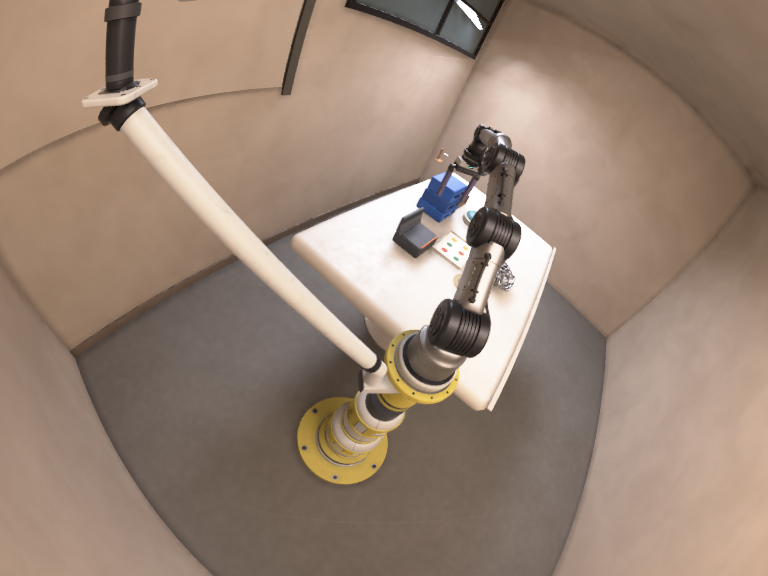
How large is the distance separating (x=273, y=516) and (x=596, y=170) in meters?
3.216

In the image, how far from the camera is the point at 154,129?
0.186 meters

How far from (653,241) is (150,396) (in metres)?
3.740

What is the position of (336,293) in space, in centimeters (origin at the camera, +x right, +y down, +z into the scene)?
(-28.9, 3.3, 179.9)

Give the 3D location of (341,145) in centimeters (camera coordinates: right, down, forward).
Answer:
(-27.3, -91.7, 175.7)

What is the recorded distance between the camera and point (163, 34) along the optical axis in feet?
1.649

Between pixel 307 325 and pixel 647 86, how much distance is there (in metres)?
3.155

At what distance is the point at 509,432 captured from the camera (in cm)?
154.0

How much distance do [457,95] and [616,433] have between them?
3171 millimetres

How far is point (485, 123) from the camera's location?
7.914 ft

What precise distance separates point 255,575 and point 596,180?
3434 mm

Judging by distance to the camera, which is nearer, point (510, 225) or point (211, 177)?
point (510, 225)

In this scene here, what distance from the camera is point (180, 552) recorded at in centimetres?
60.7

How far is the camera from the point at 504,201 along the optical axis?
1.661 ft

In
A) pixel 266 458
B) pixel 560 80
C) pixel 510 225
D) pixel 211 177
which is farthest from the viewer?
pixel 560 80

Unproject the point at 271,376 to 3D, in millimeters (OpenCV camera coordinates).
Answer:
(-546, 430, 1335)

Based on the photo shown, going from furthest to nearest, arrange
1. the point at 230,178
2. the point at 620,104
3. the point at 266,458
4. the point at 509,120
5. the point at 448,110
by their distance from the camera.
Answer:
the point at 448,110 → the point at 509,120 → the point at 620,104 → the point at 230,178 → the point at 266,458

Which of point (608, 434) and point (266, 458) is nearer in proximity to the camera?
point (266, 458)

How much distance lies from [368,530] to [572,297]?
279.1 centimetres

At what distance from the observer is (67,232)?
0.656 meters

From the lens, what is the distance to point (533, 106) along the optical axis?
2063 mm

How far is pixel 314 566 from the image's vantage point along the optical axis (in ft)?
2.702

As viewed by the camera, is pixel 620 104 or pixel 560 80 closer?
pixel 620 104
